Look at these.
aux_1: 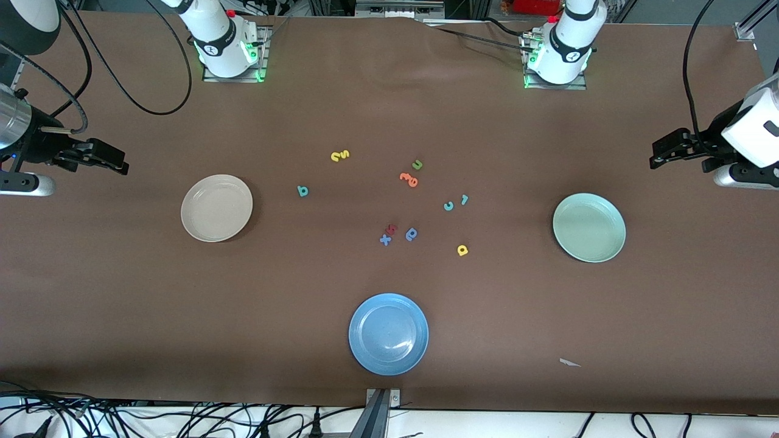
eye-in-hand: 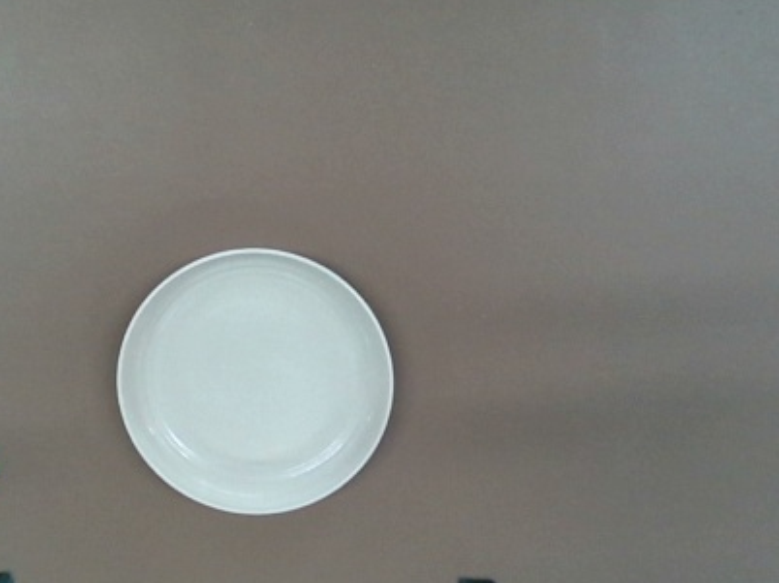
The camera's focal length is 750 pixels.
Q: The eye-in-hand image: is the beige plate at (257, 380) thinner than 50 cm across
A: yep
